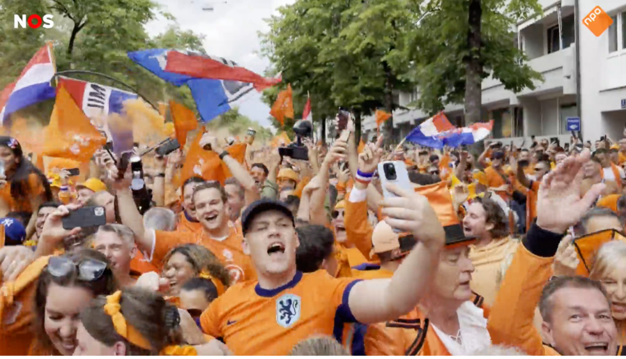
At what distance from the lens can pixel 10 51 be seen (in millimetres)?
20047

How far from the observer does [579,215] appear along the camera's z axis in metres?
2.69

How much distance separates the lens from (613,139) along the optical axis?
2125cm

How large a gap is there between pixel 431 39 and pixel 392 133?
9102mm

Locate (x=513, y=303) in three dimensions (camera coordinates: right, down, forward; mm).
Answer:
(812, 499, 2779)

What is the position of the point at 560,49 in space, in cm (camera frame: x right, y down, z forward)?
(891, -469, 2473)

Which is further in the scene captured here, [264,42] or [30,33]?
[264,42]

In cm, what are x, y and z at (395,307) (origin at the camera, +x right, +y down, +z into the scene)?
(29, 45, 242)

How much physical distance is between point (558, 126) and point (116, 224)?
2544 cm

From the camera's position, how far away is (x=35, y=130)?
8.59m

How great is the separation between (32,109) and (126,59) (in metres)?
9.54

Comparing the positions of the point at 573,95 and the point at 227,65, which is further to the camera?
the point at 573,95

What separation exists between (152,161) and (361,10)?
17.0 m

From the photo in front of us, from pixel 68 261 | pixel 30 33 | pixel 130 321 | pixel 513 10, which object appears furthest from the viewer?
pixel 30 33

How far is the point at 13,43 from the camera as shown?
65.6ft

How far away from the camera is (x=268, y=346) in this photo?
2.77 m

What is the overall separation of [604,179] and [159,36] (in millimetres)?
25097

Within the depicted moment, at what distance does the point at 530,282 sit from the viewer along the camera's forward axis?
8.94ft

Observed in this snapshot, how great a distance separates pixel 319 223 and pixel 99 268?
6.30ft

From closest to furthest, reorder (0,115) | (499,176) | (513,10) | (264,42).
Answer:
1. (0,115)
2. (499,176)
3. (513,10)
4. (264,42)

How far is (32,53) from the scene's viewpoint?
20484 millimetres

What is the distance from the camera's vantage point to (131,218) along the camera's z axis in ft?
13.6

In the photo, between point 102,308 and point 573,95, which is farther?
point 573,95
